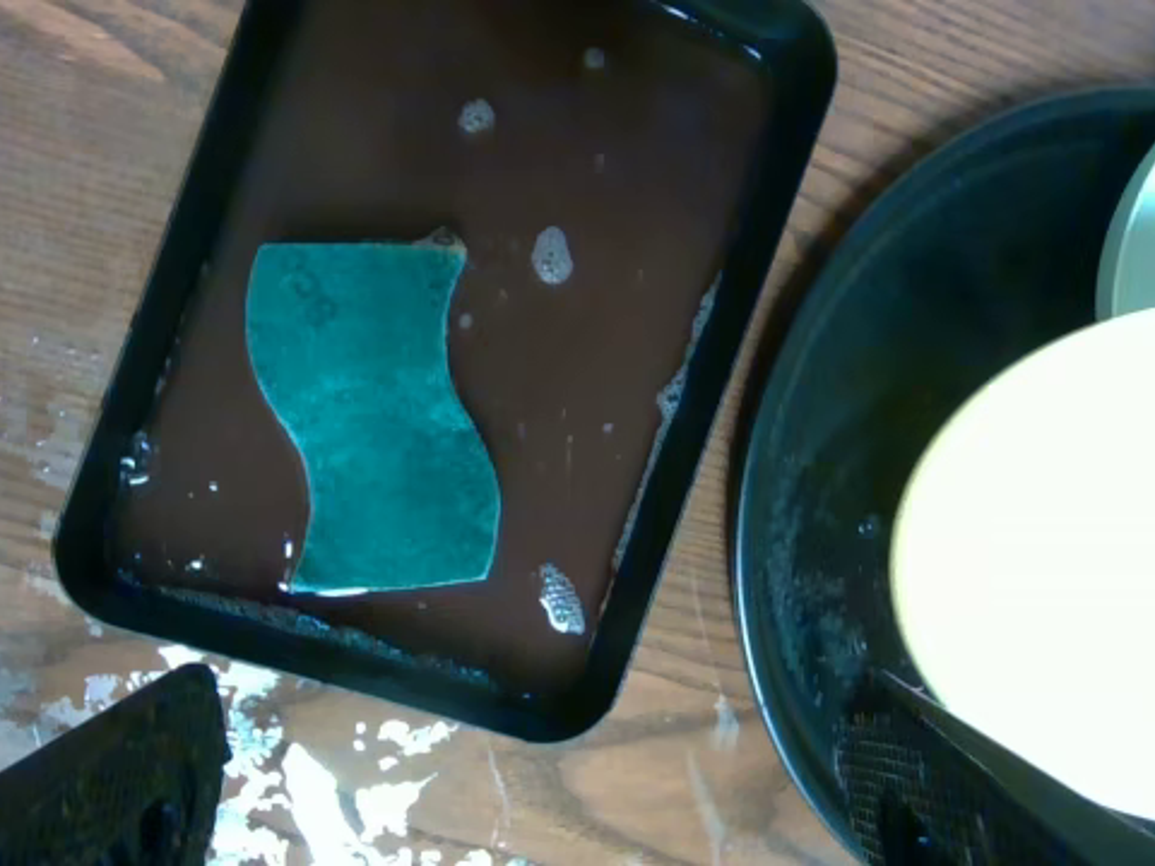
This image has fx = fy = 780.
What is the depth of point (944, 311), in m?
0.319
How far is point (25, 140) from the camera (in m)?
0.258
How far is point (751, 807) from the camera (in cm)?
32.4
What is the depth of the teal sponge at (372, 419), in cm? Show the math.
True span ≈ 12.4 cm
Edges: (347, 244), (398, 589)
Apparent span = √((398 − 347)² + (589 − 244)²) = 349 px
Depth = focal length × true span ÷ apparent span = 780 × 12.4 ÷ 349 = 27.7 cm
